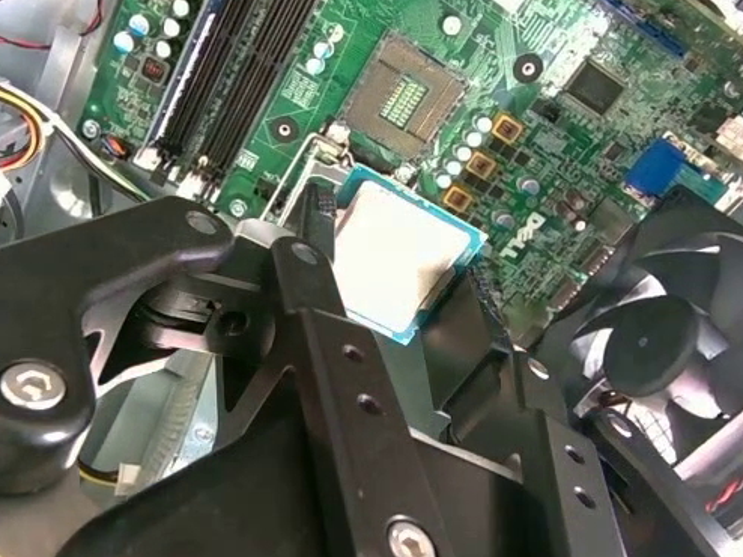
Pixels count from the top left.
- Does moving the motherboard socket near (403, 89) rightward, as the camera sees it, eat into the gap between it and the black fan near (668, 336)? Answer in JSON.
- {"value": "yes"}
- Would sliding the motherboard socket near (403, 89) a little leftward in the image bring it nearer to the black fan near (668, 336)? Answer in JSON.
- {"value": "no"}
